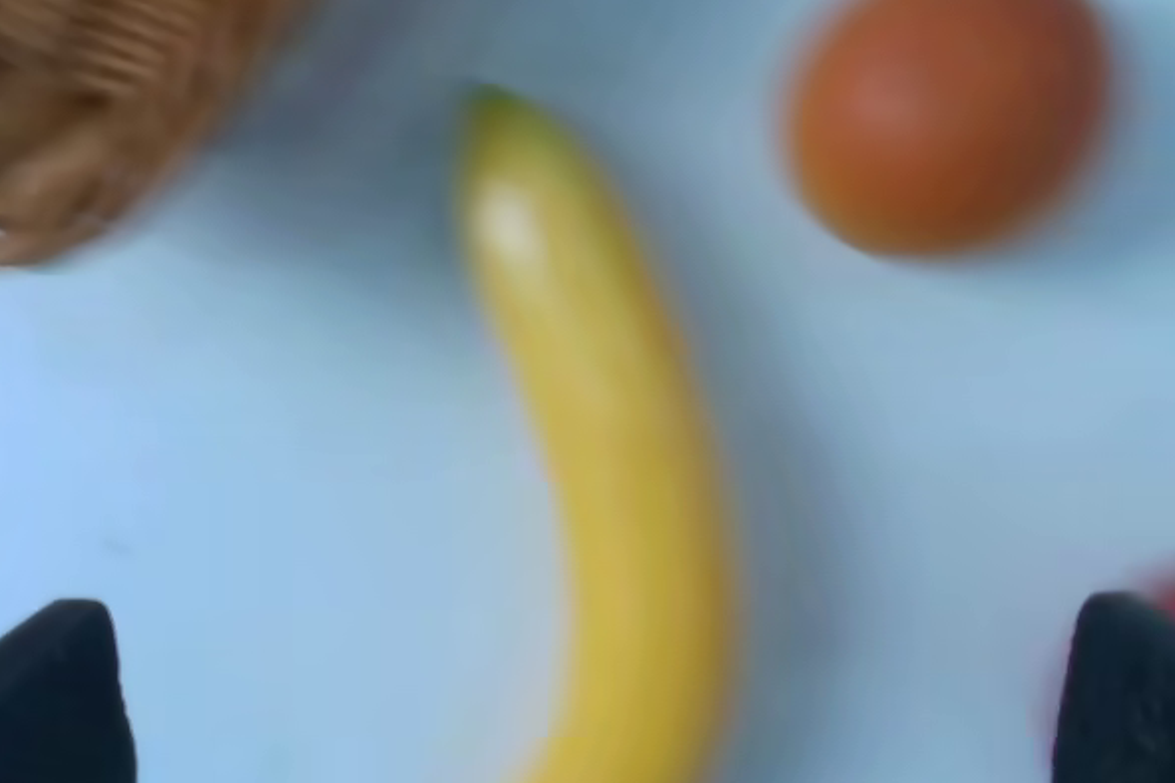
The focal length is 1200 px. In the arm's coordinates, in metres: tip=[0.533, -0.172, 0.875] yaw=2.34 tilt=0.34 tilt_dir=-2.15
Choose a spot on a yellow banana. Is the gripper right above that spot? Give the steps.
Yellow banana: at (598, 445)
Where the gripper would land: (615, 442)
Gap right in the image ~ -0.004 m
Gap up in the image ~ 0.000 m
Image right, in the arm's axes = (cos(yaw), sin(yaw)) = (cos(2.34), sin(2.34)) = (-0.696, 0.718)
Image up, in the arm's axes = (-sin(yaw), cos(yaw)) = (-0.718, -0.696)
Move = gap right * image right + gap up * image up = -0.004 * (-0.696, 0.718) + 0.000 * (-0.718, -0.696) = (0.003, -0.003) m
New position = tip + move = (0.533, -0.172) + (0.003, -0.003) = (0.536, -0.175) m
Length of the move = sqrt(0.003**2 + (-0.003)**2) = 0.004 m
Lined up (within 0.02 m)? 0.004 < 0.02, so yes
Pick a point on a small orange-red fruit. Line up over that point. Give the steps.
Small orange-red fruit: at (944, 92)
Where the gripper would land: (615, 442)
Gap right in the image ~ 0.060 m
Gap up in the image ~ 0.067 m
Image right, in the arm's axes = (cos(yaw), sin(yaw)) = (cos(2.34), sin(2.34)) = (-0.696, 0.718)
Image up, in the arm's axes = (-sin(yaw), cos(yaw)) = (-0.718, -0.696)
Move = gap right * image right + gap up * image up = 0.060 * (-0.696, 0.718) + 0.067 * (-0.718, -0.696) = (-0.090, -0.004) m
New position = tip + move = (0.533, -0.172) + (-0.090, -0.004) = (0.443, -0.176) m
Length of the move = sqrt((-0.090)**2 + (-0.004)**2) = 0.090 m
Lined up before the move (within 0.02 m)? 0.090 >= 0.02, so no
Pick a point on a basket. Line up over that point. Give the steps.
Basket: at (92, 24)
Where the gripper would land: (615, 442)
Gap right in the image ~ -0.117 m
Gap up in the image ~ 0.091 m
Image right, in the arm's axes = (cos(yaw), sin(yaw)) = (cos(2.34), sin(2.34)) = (-0.696, 0.718)
Image up, in the arm's axes = (-sin(yaw), cos(yaw)) = (-0.718, -0.696)
Move = gap right * image right + gap up * image up = -0.117 * (-0.696, 0.718) + 0.091 * (-0.718, -0.696) = (0.016, -0.147) m
New position = tip + move = (0.533, -0.172) + (0.016, -0.147) = (0.549, -0.319) m
Length of the move = sqrt(0.016**2 + (-0.147)**2) = 0.148 m
Lined up before the move (within 0.02 m)? 0.148 >= 0.02, so no
